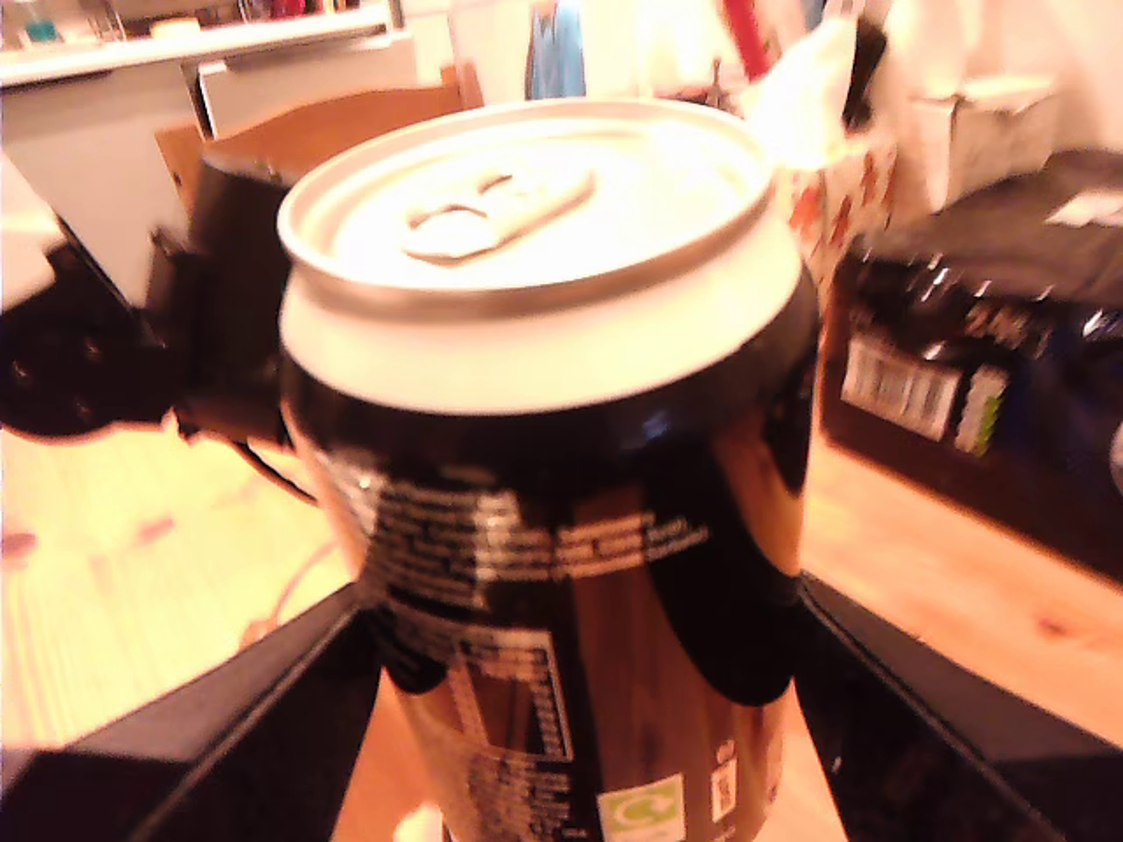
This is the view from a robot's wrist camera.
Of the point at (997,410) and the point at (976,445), the point at (997,410) is higher.
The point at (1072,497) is 0.037 m above the table.
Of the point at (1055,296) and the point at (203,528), the point at (203,528) is lower.
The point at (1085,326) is 0.110 m above the table.
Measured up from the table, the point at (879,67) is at 0.162 m.
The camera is 0.267 m above the table.
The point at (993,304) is 0.109 m above the table.
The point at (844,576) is 0.000 m above the table.
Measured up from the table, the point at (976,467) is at 0.031 m.
